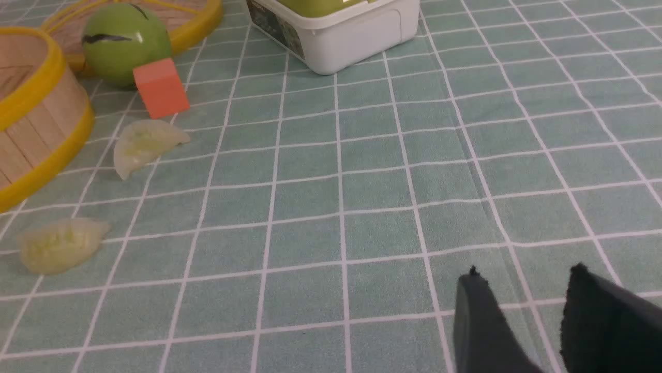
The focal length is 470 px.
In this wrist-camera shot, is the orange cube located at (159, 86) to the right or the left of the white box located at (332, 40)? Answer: Left.
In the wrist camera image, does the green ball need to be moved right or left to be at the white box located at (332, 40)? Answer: Right.
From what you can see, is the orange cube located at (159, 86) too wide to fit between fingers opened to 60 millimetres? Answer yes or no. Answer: No.
